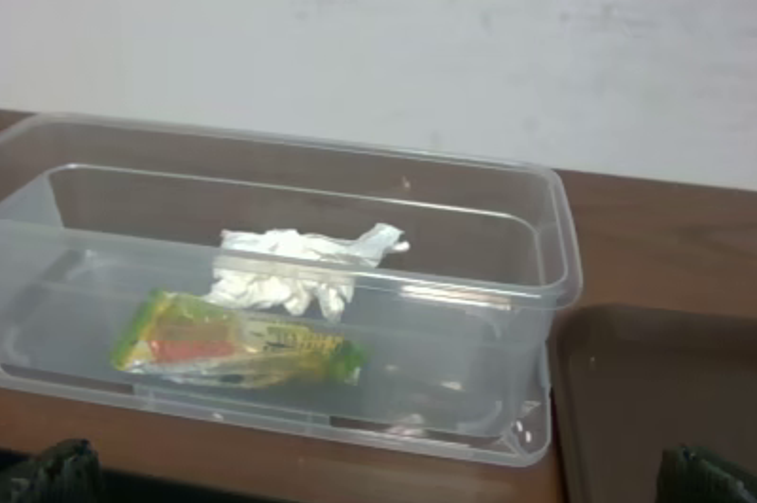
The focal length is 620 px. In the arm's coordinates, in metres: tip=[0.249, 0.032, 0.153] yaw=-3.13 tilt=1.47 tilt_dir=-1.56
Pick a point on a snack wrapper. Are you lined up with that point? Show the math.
Snack wrapper: pixel (195, 343)
Where the gripper would land if lowered straight down: below the picture
Error right in the picture ≈ -0.083 m
Error up in the picture ≈ 0.171 m
Picture right, in the arm's axes = (cos(yaw), sin(yaw)) = (cos(-3.13), sin(-3.13)) = (-1.000, -0.012)
Picture up, in the arm's axes = (-sin(yaw), cos(yaw)) = (0.012, -1.000)
Move = error right · picture right + error up · picture up = -0.083 · (-1.000, -0.012) + 0.171 · (0.012, -1.000) = (0.085, -0.170) m
Goal = tip + move = (0.249, 0.032) + (0.085, -0.170) = (0.334, -0.138) m
Distance to move = √(0.085² + (-0.170)²) = 0.190 m
Lined up (within 0.02 m)? 0.190 ≥ 0.02, so no
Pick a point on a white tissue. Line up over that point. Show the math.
White tissue: pixel (243, 292)
Where the gripper would land if lowered straight down: below the picture
Error right in the picture ≈ -0.055 m
Error up in the picture ≈ 0.162 m
Picture right, in the arm's axes = (cos(yaw), sin(yaw)) = (cos(-3.13), sin(-3.13)) = (-1.000, -0.012)
Picture up, in the arm's axes = (-sin(yaw), cos(yaw)) = (0.012, -1.000)
Move = error right · picture right + error up · picture up = -0.055 · (-1.000, -0.012) + 0.162 · (0.012, -1.000) = (0.057, -0.161) m
Goal = tip + move = (0.249, 0.032) + (0.057, -0.161) = (0.306, -0.129) m
Distance to move = √(0.057² + (-0.161)²) = 0.171 m
Already lined up (within 0.02 m)? 0.171 ≥ 0.02, so no
